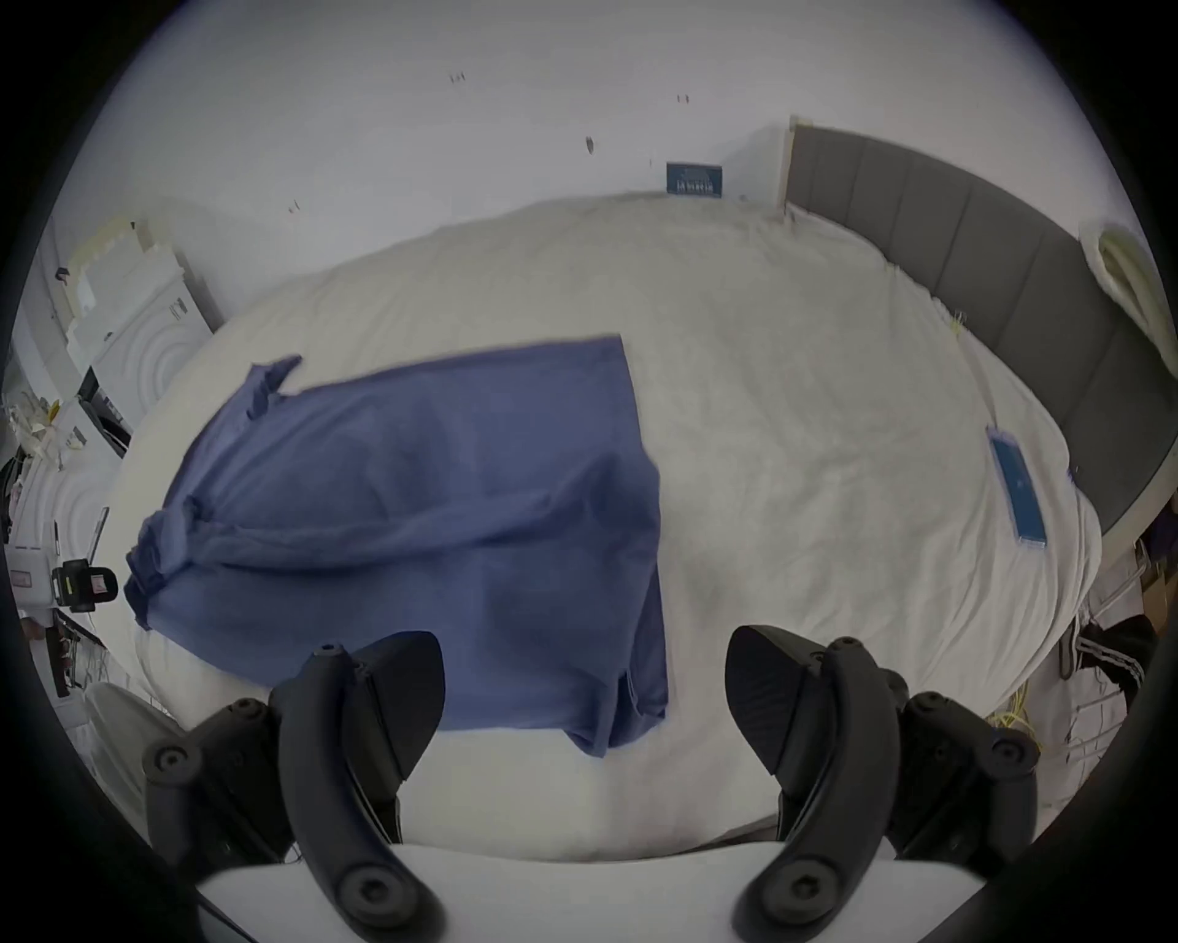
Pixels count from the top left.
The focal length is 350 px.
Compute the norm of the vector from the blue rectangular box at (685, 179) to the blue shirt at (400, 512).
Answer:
~45.0 inches
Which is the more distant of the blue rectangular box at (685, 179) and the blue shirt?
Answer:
the blue rectangular box
